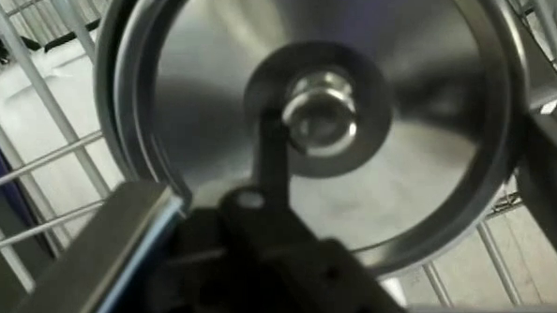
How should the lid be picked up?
Grip the central knob and lift straight up.
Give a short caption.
Gripper over a shiny metal lid
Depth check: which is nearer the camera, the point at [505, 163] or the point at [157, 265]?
the point at [157, 265]
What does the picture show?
A blurry close-up of a shiny, round metal lid with a knob in the middle, seen past a dark gripper, with metal wire bars around it.
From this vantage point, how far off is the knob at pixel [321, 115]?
0.169 m
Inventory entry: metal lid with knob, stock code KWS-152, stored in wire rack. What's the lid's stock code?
KWS-152
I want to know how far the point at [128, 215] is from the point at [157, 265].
0.013 m
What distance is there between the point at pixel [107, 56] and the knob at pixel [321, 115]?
0.055 m
